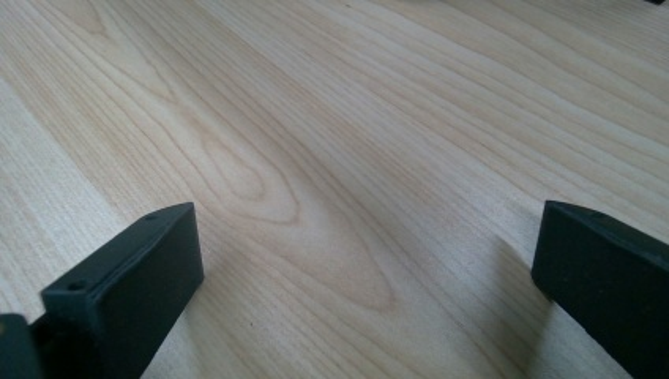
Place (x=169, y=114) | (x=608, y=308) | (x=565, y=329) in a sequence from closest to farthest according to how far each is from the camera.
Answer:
(x=608, y=308)
(x=565, y=329)
(x=169, y=114)

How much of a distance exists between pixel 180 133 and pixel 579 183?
0.573ft

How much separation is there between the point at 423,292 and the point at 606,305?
5.7 cm

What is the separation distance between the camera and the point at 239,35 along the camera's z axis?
0.185m

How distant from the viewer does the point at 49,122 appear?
0.153m

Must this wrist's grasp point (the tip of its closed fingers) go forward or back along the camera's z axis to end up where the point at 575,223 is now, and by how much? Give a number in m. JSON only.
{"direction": "back", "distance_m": 0.032}

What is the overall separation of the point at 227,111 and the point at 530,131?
0.140 meters

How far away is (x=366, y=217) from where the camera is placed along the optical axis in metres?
0.134

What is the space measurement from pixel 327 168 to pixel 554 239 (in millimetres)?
85

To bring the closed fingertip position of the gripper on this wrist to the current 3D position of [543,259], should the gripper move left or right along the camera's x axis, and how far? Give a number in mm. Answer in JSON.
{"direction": "right", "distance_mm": 48}

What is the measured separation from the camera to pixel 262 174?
143 mm

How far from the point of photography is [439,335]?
114 mm

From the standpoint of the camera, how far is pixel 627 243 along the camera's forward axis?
0.068 m

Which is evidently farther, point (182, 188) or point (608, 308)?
point (182, 188)

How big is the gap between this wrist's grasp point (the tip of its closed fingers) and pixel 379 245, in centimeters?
2.4

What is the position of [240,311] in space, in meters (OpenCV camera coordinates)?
(-0.032, 0.042, 0.116)

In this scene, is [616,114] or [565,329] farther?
[616,114]

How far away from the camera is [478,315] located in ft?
0.387

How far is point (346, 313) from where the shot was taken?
0.117 meters

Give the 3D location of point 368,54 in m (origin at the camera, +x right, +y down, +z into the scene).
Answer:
(0.018, -0.071, 0.180)

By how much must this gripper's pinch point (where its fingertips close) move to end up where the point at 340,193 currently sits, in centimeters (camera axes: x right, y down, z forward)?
(-0.6, -0.5, 2.7)

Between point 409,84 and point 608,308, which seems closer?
point 608,308

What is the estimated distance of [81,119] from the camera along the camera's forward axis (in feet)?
0.507

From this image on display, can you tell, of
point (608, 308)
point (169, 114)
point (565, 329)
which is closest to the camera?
point (608, 308)

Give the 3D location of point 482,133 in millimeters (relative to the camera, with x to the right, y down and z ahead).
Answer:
(68, -25, 156)

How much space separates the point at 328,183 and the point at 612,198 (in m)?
0.119

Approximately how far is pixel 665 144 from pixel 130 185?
0.236 m
